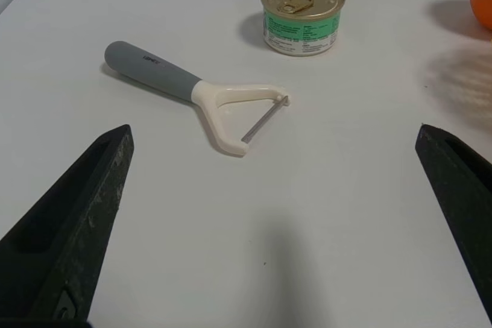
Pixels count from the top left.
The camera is 17.5 cm above the tabletop.
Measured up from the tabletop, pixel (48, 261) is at 11.0 cm.
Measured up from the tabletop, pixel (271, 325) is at 0.0 cm.
